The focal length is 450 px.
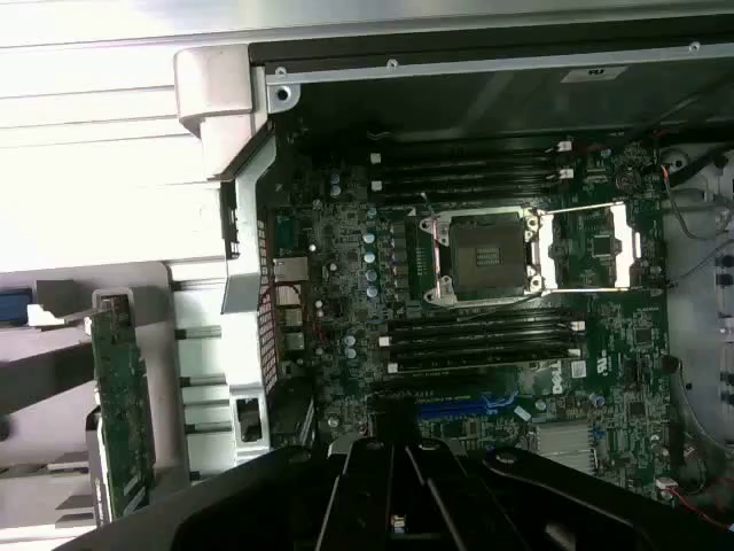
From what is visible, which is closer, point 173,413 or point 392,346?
point 392,346

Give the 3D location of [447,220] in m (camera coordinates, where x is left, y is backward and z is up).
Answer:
(-0.064, -0.350, 0.047)

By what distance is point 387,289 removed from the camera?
0.352 meters

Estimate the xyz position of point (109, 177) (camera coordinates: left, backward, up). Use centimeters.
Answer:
(20.8, -36.4, 8.4)

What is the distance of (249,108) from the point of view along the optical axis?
199 millimetres

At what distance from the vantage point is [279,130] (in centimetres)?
22.6

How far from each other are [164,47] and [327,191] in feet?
0.581

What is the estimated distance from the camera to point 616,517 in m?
0.080

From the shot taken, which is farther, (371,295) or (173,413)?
(173,413)

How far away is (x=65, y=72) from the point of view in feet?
1.182

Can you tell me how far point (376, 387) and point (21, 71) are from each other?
15.03 inches

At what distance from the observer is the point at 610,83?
257 mm

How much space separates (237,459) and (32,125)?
337mm

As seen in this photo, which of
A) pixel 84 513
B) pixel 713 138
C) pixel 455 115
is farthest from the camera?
pixel 713 138

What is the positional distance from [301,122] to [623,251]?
23.2cm

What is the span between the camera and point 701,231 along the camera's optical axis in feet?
1.206

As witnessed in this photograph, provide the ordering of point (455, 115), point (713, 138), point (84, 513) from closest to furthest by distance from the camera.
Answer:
point (455, 115), point (84, 513), point (713, 138)

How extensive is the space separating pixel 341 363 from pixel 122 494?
0.571ft

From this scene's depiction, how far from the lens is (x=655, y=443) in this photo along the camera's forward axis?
1.181 feet

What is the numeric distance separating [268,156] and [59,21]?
0.939ft

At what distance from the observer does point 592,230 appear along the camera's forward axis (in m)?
0.354

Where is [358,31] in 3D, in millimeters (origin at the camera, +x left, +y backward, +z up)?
(6, -356, 198)

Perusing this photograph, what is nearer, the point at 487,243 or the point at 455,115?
the point at 455,115
